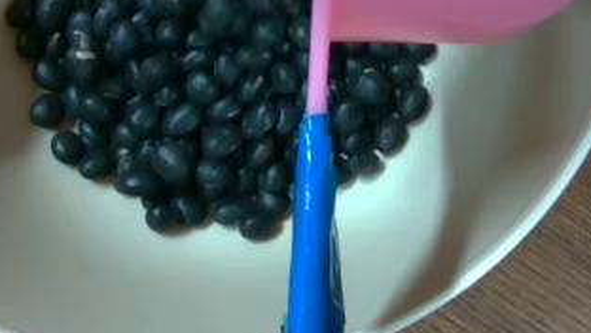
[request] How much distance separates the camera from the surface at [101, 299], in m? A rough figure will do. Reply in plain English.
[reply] About 0.13 m from the camera.
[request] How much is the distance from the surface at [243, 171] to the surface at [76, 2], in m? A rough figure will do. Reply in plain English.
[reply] Somewhere around 0.07 m.
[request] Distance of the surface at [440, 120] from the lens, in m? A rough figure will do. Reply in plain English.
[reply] I'd say 0.16 m.
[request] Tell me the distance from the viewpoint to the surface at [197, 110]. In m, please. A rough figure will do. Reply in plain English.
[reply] 0.16 m.
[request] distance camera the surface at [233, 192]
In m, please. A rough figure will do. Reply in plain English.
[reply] Roughly 0.17 m.
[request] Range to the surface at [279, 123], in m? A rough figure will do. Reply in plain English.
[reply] Close to 0.16 m.
